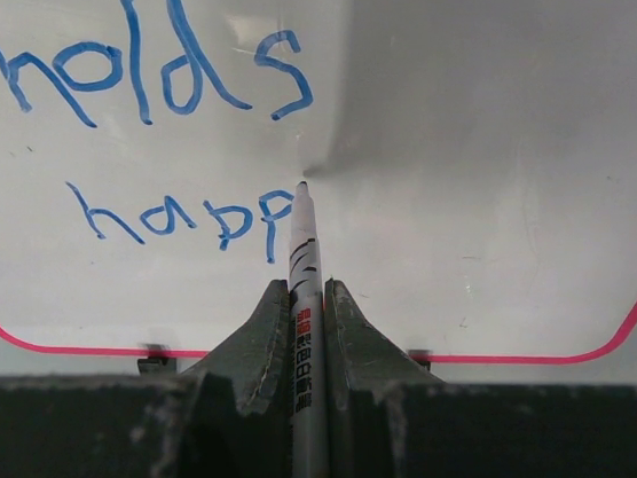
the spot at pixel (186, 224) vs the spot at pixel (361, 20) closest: The spot at pixel (361, 20).
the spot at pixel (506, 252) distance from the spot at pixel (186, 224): 14 centimetres.
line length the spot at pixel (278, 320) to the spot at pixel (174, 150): 11 centimetres.
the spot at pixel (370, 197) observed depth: 20 centimetres.
